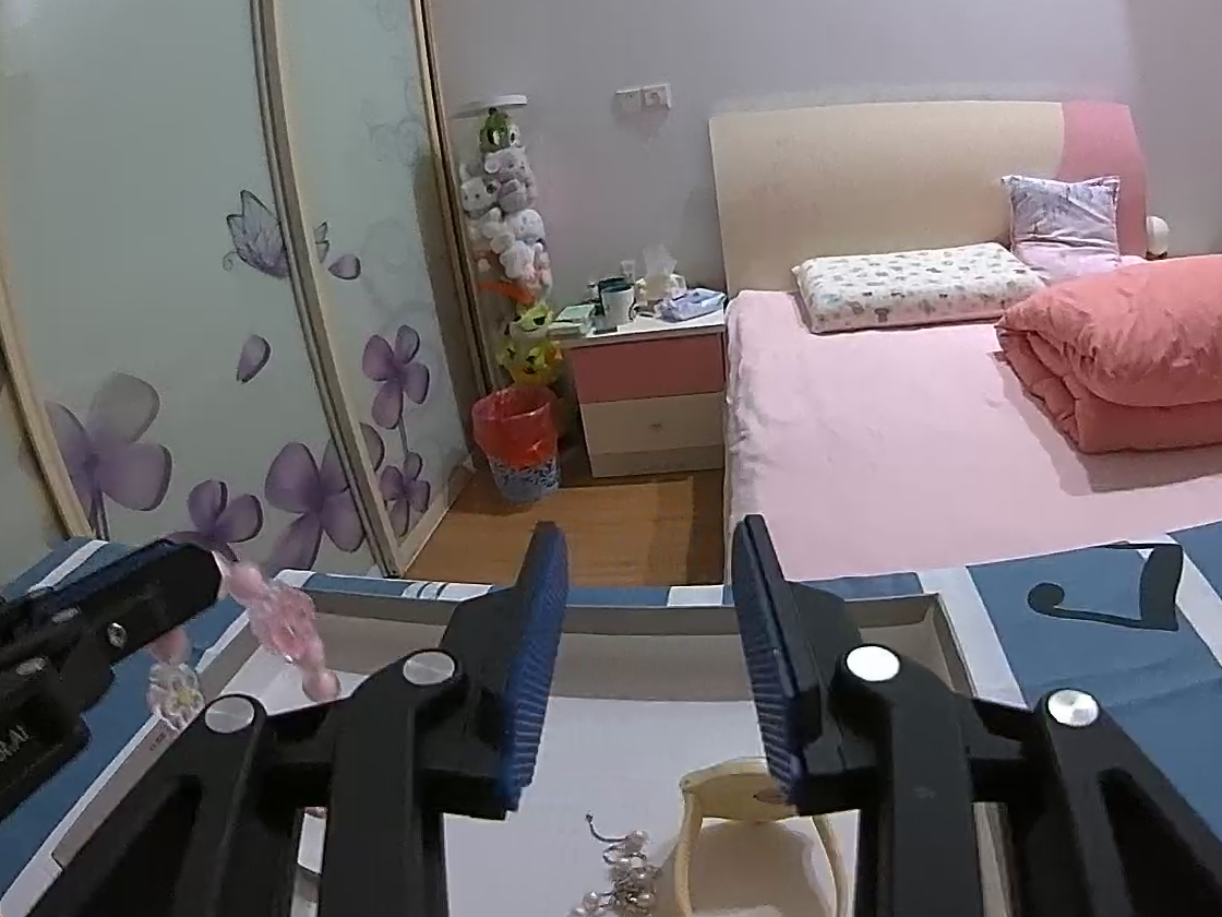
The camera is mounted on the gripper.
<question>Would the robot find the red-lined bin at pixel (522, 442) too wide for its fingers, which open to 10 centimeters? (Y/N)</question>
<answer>Y</answer>
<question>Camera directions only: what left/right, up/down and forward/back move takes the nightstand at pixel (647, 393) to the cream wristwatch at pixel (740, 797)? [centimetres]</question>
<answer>4.0 centimeters right, 6.8 centimeters down and 176.1 centimeters back</answer>
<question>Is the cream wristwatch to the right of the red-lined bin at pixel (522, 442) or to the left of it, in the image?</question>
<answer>right</answer>
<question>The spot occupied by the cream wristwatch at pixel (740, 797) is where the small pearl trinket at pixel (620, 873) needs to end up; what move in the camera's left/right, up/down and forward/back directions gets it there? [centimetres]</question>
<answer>3.9 centimeters right, 3.4 centimeters up and 0.2 centimeters forward</answer>
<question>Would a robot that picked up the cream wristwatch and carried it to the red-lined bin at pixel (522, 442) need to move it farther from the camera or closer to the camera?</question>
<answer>farther</answer>
